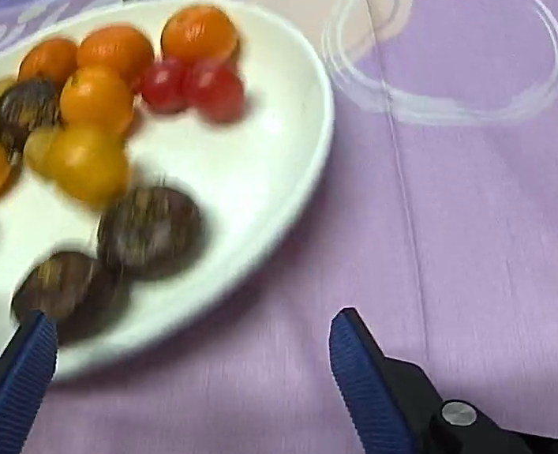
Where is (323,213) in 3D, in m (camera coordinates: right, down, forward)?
(0.018, -0.005, 0.200)

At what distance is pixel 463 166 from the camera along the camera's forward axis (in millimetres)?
199

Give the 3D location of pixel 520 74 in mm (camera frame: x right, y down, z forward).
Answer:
(130, -76, 225)

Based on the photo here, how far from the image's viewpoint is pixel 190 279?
0.584ft

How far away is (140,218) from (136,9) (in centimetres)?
17.8

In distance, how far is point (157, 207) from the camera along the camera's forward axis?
0.177 m

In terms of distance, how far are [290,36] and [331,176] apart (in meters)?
0.078

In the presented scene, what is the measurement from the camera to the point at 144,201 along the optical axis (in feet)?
0.585

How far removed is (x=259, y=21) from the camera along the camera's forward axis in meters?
0.249

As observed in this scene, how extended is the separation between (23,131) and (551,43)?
0.298 m

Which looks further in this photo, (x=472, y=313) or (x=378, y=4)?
(x=378, y=4)

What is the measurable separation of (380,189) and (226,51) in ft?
0.379

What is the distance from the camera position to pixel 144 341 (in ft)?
0.451

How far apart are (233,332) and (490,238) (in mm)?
105

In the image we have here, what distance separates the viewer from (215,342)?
173 millimetres

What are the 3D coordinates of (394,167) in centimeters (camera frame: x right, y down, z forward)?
(5.0, -2.5, 20.6)

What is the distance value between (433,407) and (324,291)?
95 mm

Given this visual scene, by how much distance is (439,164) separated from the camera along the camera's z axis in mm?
202

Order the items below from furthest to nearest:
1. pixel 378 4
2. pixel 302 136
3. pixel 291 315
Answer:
pixel 378 4 → pixel 302 136 → pixel 291 315

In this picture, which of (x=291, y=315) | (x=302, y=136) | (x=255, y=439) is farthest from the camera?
(x=302, y=136)

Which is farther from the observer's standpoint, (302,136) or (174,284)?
(302,136)

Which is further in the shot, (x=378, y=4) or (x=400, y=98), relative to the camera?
(x=378, y=4)

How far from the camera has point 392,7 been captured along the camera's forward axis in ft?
0.898
